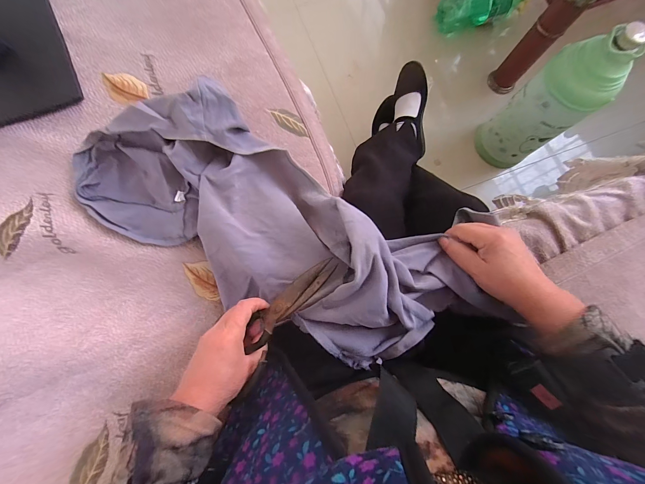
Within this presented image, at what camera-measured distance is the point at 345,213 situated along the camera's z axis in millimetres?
317

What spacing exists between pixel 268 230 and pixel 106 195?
0.243 meters

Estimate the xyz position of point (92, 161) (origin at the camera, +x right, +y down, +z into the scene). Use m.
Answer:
(-0.331, -0.116, 0.402)

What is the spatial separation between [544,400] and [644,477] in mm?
152

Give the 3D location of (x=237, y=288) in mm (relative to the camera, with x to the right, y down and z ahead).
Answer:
(-117, 64, 384)

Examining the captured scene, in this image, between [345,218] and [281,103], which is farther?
[281,103]

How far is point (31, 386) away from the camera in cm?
35.0

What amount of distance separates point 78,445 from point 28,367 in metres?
0.116

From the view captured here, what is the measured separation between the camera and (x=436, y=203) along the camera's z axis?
0.458m

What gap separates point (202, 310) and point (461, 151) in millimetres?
1247

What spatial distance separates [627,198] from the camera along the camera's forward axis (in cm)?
44.1

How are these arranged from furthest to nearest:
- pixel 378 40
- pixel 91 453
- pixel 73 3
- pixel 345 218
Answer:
pixel 378 40
pixel 73 3
pixel 91 453
pixel 345 218

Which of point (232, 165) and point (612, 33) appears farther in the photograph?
point (612, 33)

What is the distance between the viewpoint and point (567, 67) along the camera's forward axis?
0.583 m

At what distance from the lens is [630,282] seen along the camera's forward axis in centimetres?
40.7

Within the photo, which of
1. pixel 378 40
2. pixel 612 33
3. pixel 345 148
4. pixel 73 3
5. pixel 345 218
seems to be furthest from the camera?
pixel 378 40

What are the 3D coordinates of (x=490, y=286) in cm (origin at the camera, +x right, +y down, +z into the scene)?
(17.3, 4.6, 28.8)

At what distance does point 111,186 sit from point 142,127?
0.357ft

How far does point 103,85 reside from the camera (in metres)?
0.427

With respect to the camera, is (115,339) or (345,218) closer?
(345,218)

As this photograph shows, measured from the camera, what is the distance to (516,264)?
0.271 m

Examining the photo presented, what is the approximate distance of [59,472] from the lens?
13.27 inches

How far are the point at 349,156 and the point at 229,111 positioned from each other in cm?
48.7
